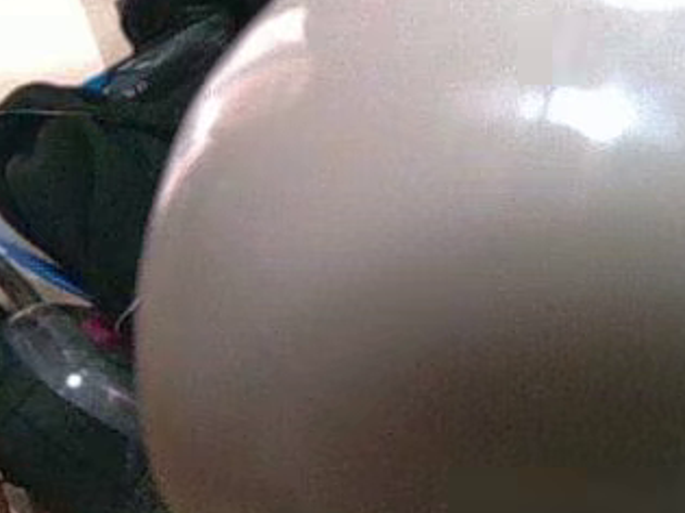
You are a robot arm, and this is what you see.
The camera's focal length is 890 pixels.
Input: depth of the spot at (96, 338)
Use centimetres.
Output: 77.5 cm
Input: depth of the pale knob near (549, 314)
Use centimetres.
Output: 4.9 cm
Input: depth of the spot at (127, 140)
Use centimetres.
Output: 82.9 cm
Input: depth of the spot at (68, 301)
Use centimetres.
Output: 81.2 cm
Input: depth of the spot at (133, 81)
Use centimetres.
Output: 102.6 cm
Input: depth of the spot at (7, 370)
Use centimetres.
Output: 71.5 cm
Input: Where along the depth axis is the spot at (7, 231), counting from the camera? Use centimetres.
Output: 84.1 cm
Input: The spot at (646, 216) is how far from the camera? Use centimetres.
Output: 5.0 cm
